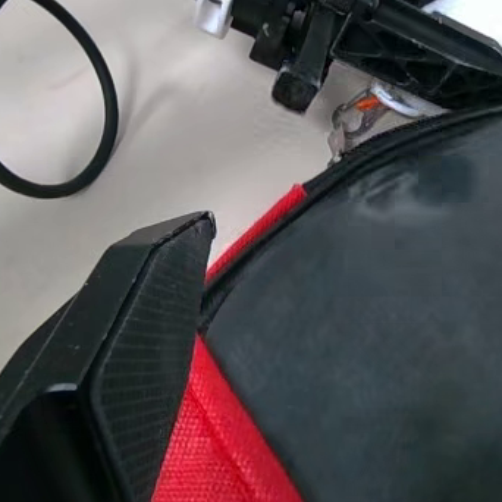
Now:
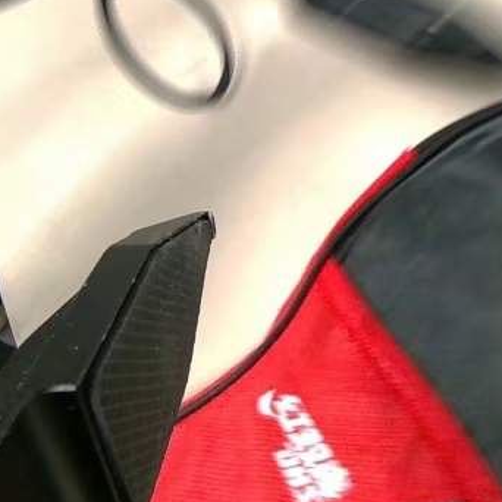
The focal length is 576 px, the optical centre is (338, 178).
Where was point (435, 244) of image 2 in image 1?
[323, 304]
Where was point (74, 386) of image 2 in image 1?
on the gripper
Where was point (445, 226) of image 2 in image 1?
[336, 281]
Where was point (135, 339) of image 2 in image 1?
on the gripper
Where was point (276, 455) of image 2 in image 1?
out of view
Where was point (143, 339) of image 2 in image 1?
on the gripper
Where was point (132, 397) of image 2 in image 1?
on the gripper
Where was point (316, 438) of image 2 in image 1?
out of view
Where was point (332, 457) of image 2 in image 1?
out of view
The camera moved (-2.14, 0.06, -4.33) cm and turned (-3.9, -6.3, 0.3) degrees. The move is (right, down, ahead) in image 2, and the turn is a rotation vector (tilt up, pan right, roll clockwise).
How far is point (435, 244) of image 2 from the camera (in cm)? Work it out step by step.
Same point in image 1: (323, 304)
Lens distortion: small
With the camera's turn undone = (323, 304) rotated by (3.9, 6.3, -0.3) degrees = (387, 264)
Parallax in x = 387 - 435 = -48 px
Pixels from centre = 387 - 338 = 49 px
Depth = (focal length * move right - pixels from centre * move ahead) / parallax = (576 * (-2.14) - 49 * (-4.33)) / (-48) = (-1232.64 - (-212.17)) / (-48) = -1020.47 / (-48) = 21.3 cm
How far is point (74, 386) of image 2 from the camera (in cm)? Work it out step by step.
Same point in image 1: it moves with the camera, so can't triangulate
Depth by eye: about 5.9 cm
